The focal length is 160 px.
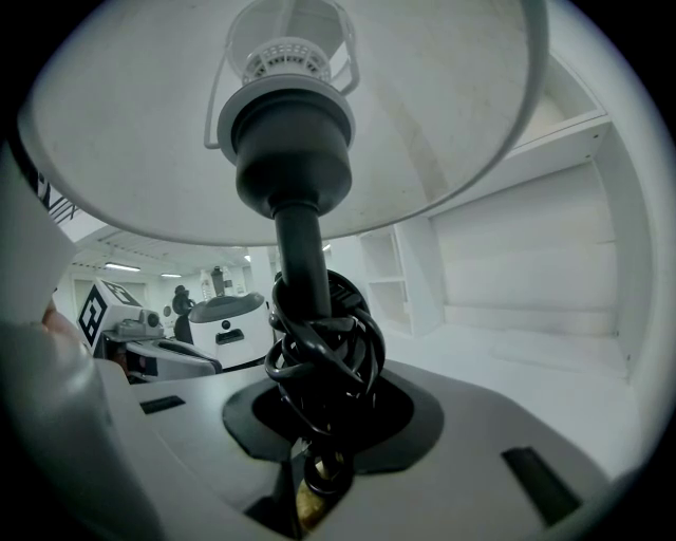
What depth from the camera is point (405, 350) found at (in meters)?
0.522

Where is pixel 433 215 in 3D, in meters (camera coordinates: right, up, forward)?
(0.439, 0.259, 0.655)

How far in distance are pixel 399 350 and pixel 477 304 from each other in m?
0.382

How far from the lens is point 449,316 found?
63.1 centimetres

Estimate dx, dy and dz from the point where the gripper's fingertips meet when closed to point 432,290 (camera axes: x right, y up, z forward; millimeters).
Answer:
(410, -30, 521)

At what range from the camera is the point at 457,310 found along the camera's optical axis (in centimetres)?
59.5

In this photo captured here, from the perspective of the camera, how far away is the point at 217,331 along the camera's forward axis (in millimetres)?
751

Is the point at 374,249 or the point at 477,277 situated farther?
the point at 374,249

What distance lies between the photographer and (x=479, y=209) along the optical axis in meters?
0.474

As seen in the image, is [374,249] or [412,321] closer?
[412,321]

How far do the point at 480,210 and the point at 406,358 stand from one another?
611 mm

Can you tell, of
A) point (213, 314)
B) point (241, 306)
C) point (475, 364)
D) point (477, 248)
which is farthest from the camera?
point (241, 306)

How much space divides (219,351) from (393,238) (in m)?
1.217

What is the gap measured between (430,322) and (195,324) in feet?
4.011

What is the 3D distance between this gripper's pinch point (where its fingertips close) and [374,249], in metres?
0.785

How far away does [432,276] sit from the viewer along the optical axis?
63.5 centimetres

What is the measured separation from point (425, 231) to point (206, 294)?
1.432 meters

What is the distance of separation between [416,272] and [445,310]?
0.863ft

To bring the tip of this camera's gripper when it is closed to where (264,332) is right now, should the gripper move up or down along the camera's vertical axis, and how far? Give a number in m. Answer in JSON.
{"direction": "down", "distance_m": 0.343}

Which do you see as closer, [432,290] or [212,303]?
[432,290]

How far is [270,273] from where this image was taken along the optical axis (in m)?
1.691

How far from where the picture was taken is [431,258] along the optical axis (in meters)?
0.643

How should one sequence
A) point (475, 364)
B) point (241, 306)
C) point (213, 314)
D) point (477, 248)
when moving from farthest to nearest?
point (241, 306), point (213, 314), point (477, 248), point (475, 364)

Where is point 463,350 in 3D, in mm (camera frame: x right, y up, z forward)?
(399, -255, 405)

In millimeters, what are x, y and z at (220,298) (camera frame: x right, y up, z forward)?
(-735, -171, 851)

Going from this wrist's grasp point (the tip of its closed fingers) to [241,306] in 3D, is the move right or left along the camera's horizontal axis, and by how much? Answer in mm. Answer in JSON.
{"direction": "left", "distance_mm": 597}

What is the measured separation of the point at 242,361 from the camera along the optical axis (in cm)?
78.9
